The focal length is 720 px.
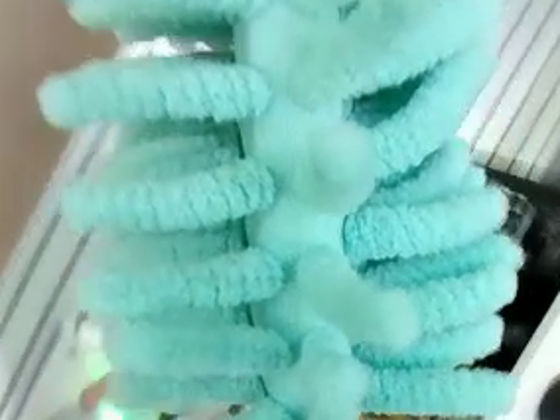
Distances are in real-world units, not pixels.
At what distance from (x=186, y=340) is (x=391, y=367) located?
0.03 metres

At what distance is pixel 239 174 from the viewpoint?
9.6cm

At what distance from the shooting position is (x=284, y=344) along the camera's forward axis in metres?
0.11

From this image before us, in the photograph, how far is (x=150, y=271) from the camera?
0.10m

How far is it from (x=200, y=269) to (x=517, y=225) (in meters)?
0.60

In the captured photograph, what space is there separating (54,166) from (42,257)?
176 millimetres

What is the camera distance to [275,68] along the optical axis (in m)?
0.09

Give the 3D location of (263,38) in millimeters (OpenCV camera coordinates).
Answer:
(-2, -22, 89)

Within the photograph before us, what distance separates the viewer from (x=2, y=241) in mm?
414

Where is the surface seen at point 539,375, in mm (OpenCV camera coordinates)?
(278, 172, 716)

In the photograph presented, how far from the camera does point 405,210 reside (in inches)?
4.37

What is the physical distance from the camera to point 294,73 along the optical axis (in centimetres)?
9.1

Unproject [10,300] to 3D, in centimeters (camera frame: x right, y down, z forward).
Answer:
(-22.5, 7.0, 56.6)

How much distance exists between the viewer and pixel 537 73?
742 millimetres

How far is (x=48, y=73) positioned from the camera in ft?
1.32
